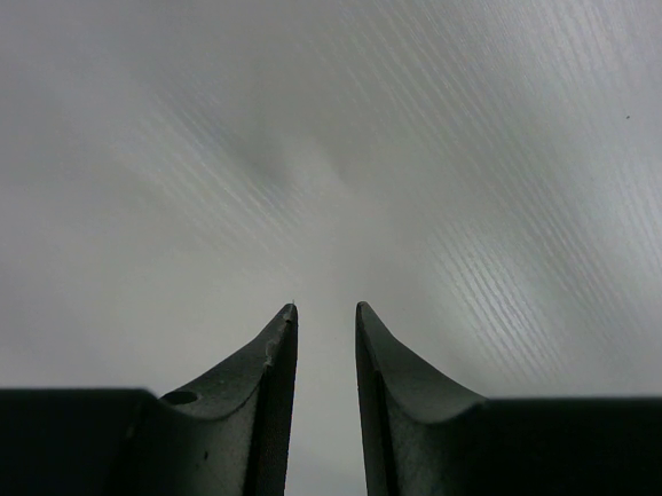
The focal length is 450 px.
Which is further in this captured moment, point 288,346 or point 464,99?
point 464,99

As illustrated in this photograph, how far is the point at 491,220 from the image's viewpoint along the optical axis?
0.643 feet

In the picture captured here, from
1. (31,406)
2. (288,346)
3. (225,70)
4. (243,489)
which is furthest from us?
(225,70)

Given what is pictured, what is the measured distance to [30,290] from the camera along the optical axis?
0.710 feet

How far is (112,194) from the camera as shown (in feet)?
0.606

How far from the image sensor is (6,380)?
0.260m

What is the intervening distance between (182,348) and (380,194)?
0.462 ft

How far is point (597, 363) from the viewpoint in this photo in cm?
25.9

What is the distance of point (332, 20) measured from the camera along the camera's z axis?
0.147 m

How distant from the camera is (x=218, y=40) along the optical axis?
0.490 ft

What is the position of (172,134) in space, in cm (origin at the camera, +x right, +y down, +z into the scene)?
(-6.0, -4.3, 16.9)

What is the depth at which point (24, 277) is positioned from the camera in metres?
0.212

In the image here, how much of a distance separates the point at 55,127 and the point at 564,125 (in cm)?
19.1

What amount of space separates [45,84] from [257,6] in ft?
0.264

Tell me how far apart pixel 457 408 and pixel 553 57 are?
5.44 inches

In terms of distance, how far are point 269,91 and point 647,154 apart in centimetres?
14.9

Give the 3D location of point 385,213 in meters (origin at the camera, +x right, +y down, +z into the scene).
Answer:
(0.023, -0.015, 0.193)

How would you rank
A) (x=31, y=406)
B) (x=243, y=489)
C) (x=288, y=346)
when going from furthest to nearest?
(x=288, y=346), (x=243, y=489), (x=31, y=406)

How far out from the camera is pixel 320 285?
21.8 cm

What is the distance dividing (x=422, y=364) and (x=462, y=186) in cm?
10.8

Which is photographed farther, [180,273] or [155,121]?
[180,273]

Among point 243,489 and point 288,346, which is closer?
point 243,489

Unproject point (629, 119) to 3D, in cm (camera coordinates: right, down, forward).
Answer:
(11.2, -4.8, 16.9)
